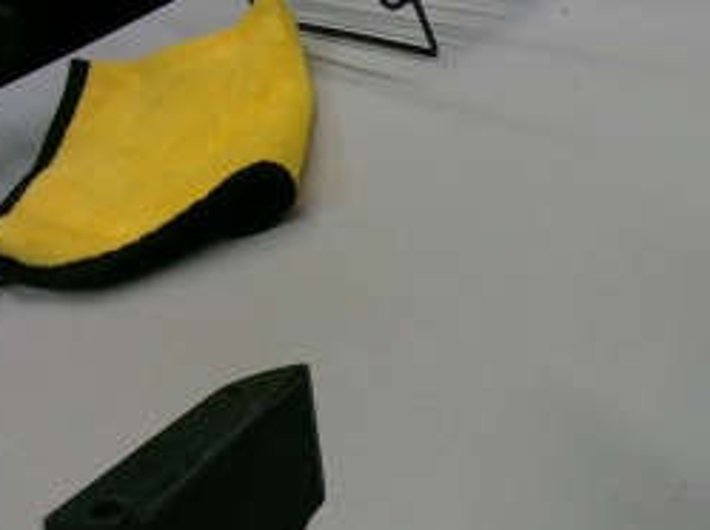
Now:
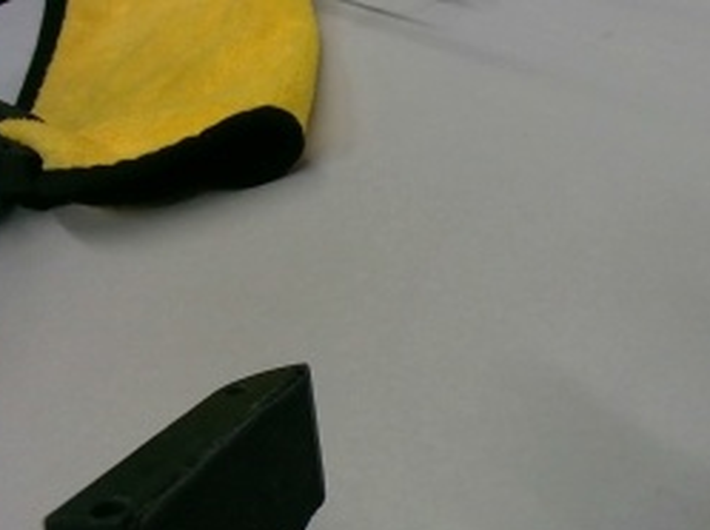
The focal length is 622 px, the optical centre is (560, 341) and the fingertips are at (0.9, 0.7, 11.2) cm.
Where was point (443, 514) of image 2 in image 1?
[423, 523]
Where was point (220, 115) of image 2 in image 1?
[223, 174]
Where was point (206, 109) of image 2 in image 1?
[210, 169]
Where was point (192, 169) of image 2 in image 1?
[199, 227]
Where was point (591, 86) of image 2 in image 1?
[566, 135]
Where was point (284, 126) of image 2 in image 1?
[278, 178]
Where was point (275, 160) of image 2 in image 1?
[272, 210]
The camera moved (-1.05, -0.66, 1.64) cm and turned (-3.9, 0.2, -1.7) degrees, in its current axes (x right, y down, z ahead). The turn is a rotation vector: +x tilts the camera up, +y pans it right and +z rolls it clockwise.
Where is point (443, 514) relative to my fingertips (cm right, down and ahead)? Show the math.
In image 1: (423, 523)
Lens distortion: small
With the camera's turn undone = (423, 523) rotated by (3.9, -0.2, 1.7) degrees = (418, 474)
Shift in y = 474 − 514 = -40 px
Pixels from centre = 474 − 341 = 133 px
Depth = (focal length × move down − pixels from centre × move ahead) / shift = (622 × (-0.66) − 133 × 1.64) / (-40) = (-410.52 − 218.12) / (-40) = -628.64 / (-40) = 15.7 cm
Right of the camera = (x − centre x) × depth / focal length = (443 − 560) × 15.7 / 622 = -3.0 cm
Down from the camera = (y − centre y) × depth / focal length = (514 − 341) × 15.7 / 622 = 4.4 cm
Offset = (right, down, depth) − fingertips = (-3.0, 4.4, 15.7) − (0.9, 0.7, 11.2) = (-3.9, 3.7, 4.5) cm
Would closing now pinch that exact spot? no
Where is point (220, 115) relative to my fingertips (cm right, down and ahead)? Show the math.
In image 1: (223, 174)
Lens distortion: small
With the camera's turn undone = (223, 174) rotated by (3.9, -0.2, 1.7) degrees = (219, 117)
Shift in y = 117 − 115 = 2 px, too small to triangulate
Estimated depth ≈ 25.8 cm
Right of the camera ≈ -14.2 cm
Down from the camera ≈ -9.5 cm
Offset = (right, down, depth) − fingertips = (-14.2, -9.5, 25.8) − (0.9, 0.7, 11.2) = (-15.1, -10.2, 14.6) cm
Would closing now pinch that exact spot? no
